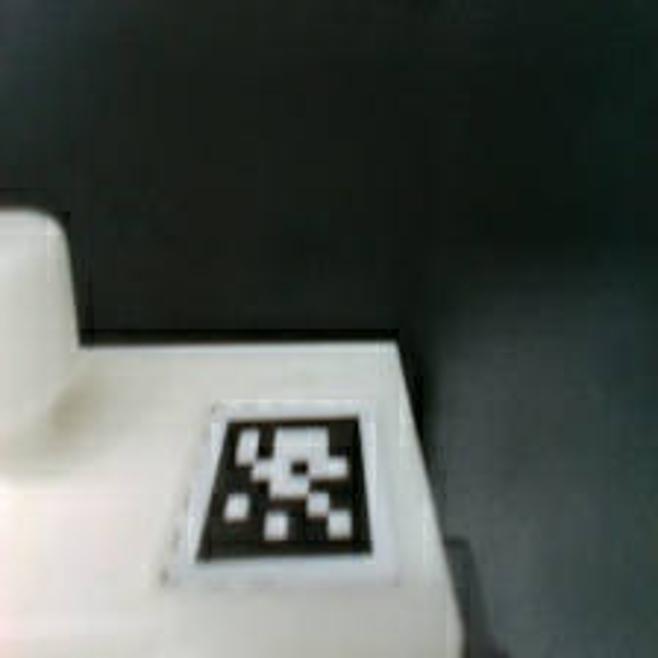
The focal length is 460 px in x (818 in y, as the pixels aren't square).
So how far is pixel (268, 289) from pixel (371, 86)? Measure in m.

0.028 meters

Work out how far pixel (148, 210) is from the camera's viewpoint. Measure in m.

0.085 meters

Checking: how far is pixel (621, 450) from my camera right now? Measure in m.

0.095 meters

